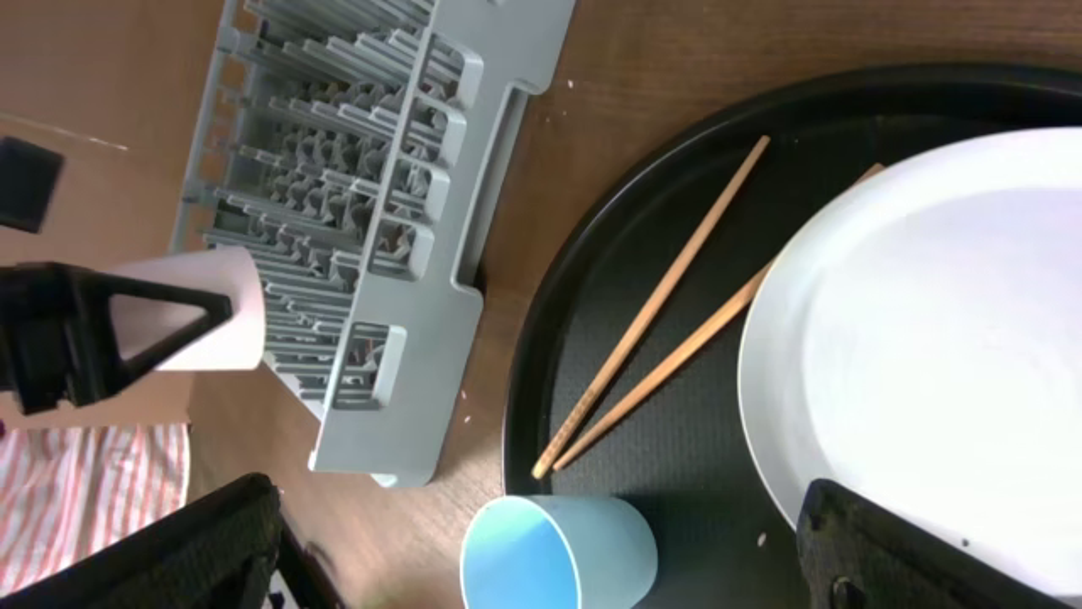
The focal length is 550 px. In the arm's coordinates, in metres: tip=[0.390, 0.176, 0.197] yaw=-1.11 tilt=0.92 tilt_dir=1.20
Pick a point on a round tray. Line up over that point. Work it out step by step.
Round tray: at (847, 120)
Spot straight below the gripper: (838, 450)
Offset right in the image ~ 0.018 m
Offset up in the image ~ 0.152 m
Image right, in the arm's axes = (cos(yaw), sin(yaw)) = (cos(-1.11), sin(-1.11)) = (0.445, -0.896)
Image up, in the arm's axes = (-sin(yaw), cos(yaw)) = (0.896, 0.445)
Move = offset right * image right + offset up * image up = 0.018 * (0.445, -0.896) + 0.152 * (0.896, 0.445) = (0.144, 0.052) m
Goal = tip + move = (0.390, 0.176) + (0.144, 0.052) = (0.534, 0.228) m
Length of the move = sqrt(0.144**2 + 0.052**2) = 0.153 m
Lined up before the move (within 0.02 m)? 0.153 >= 0.02, so no
